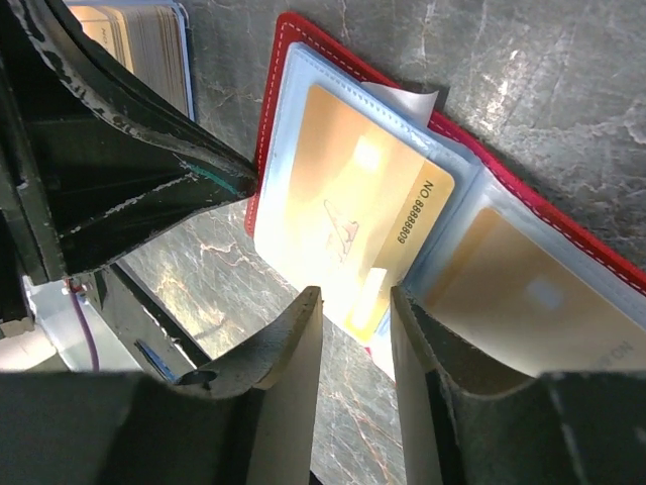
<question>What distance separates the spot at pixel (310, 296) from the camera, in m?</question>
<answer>0.132</answer>
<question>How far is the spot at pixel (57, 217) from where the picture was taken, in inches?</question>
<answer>5.4</answer>
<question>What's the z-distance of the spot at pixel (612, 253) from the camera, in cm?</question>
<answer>10.1</answer>
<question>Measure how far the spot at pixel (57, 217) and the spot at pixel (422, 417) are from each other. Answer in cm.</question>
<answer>12.2</answer>
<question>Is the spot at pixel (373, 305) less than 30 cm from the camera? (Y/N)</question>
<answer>Y</answer>
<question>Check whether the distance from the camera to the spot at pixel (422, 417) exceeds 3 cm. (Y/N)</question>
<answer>Y</answer>
